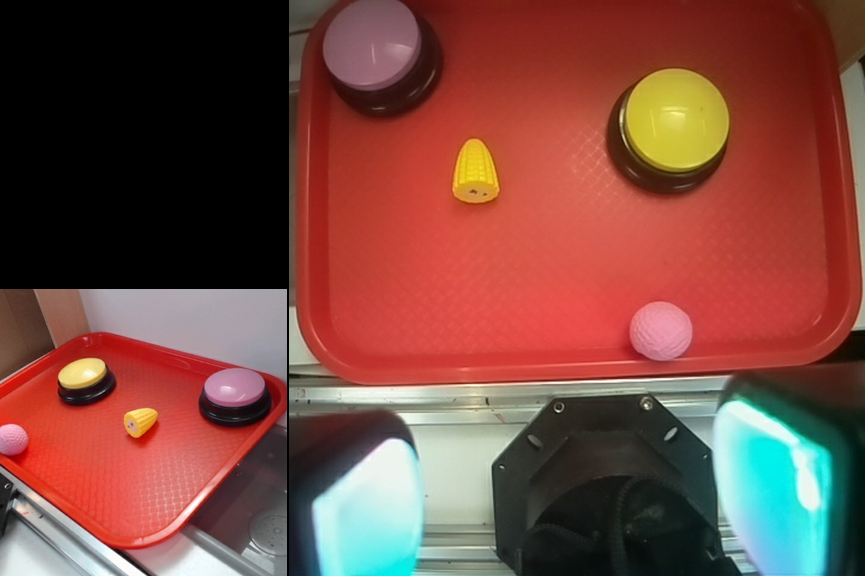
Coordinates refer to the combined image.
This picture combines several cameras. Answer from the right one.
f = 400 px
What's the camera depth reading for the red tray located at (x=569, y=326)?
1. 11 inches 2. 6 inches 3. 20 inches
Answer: 1. 11 inches
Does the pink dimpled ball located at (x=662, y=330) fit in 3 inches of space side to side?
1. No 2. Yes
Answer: 2. Yes
